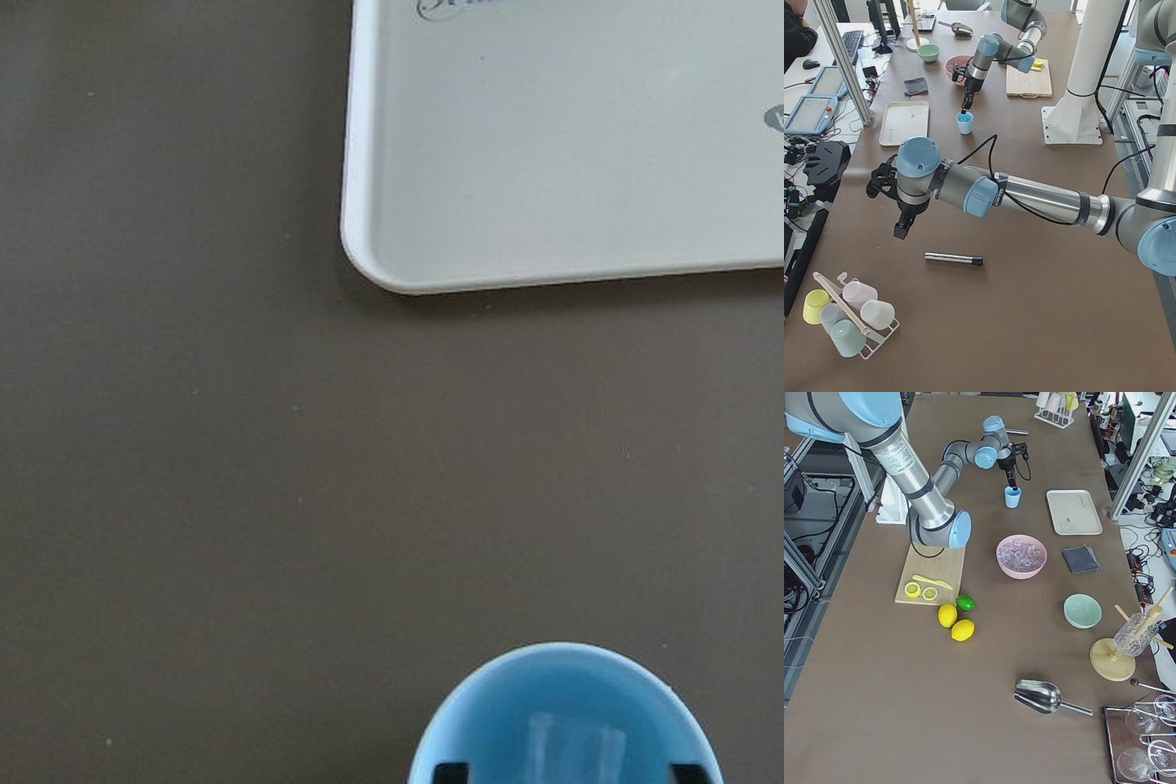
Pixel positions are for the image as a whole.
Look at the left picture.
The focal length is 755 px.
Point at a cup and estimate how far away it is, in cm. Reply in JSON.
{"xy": [471, 737], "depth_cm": 21.8}
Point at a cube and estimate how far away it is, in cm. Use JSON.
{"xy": [571, 757], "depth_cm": 23.7}
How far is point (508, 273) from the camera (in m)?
0.317
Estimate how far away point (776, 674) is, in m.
0.259
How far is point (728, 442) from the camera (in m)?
0.289
